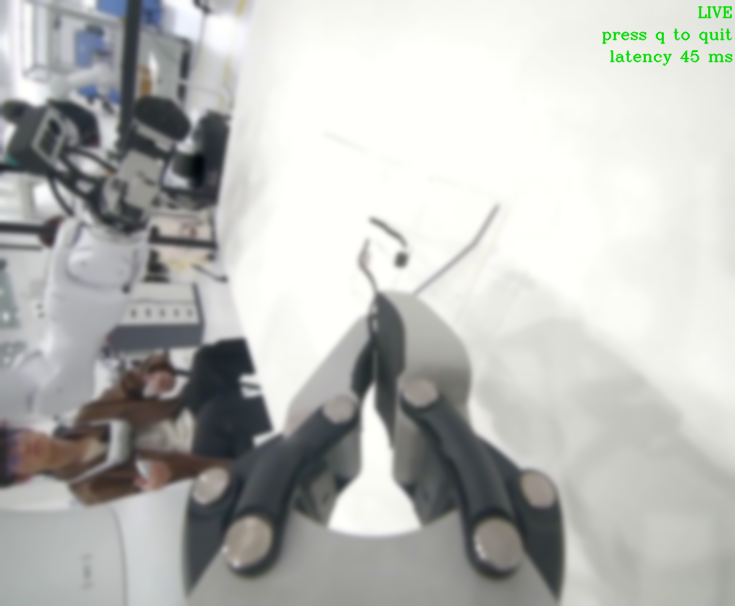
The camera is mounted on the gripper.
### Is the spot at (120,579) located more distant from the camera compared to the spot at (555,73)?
Yes.

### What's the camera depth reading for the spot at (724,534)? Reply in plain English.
Roughly 8.4 centimeters from the viewpoint.

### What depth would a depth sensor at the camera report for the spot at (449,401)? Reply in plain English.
Around 8.0 centimeters.

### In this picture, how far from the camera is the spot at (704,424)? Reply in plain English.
Approximately 8.9 centimeters.

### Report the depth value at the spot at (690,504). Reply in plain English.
Close to 9.2 centimeters.

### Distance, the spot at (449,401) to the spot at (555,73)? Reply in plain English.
Best guess: 13.3 centimeters.

